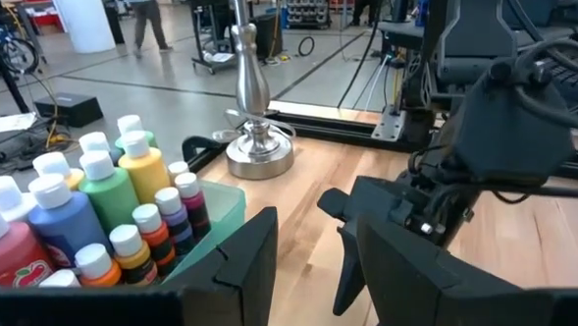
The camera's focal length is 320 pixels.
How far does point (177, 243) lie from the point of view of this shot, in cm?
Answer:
38.8 centimetres
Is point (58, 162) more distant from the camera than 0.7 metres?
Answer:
nope
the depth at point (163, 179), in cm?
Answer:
38.6 centimetres
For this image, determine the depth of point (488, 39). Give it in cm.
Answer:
27.5 centimetres
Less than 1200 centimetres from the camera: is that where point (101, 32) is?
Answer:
yep
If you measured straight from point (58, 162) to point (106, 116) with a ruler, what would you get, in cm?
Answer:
310.5 centimetres
